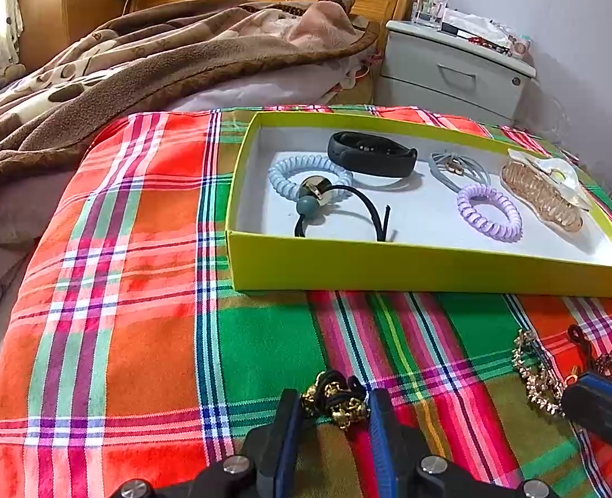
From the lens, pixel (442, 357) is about 14 cm away.
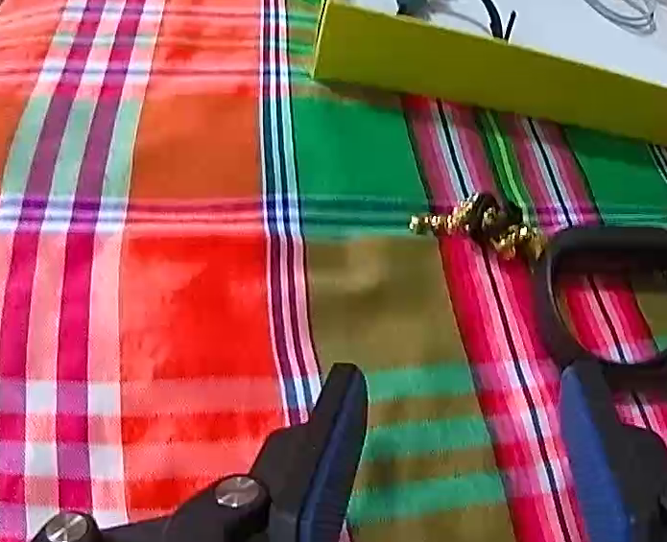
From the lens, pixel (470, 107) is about 21 cm away.
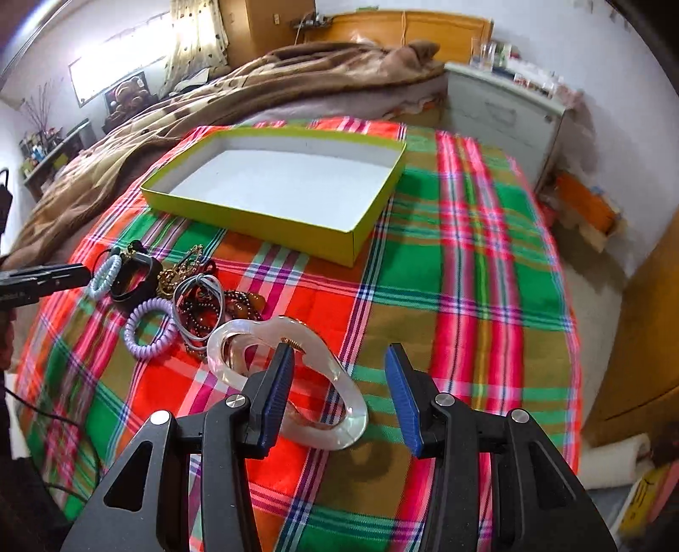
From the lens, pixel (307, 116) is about 53 cm away.
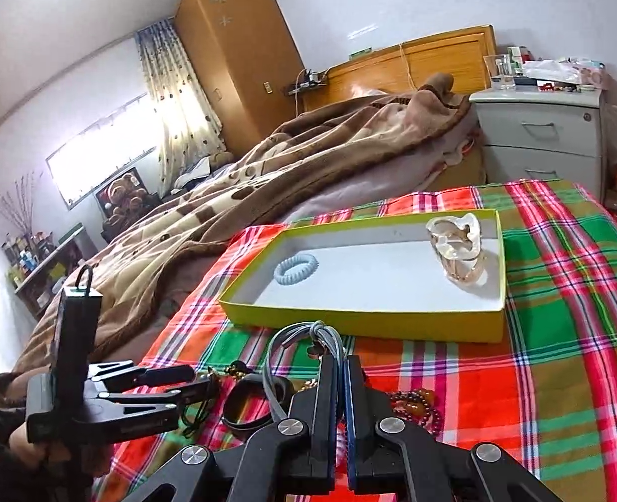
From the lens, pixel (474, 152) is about 84 cm away.
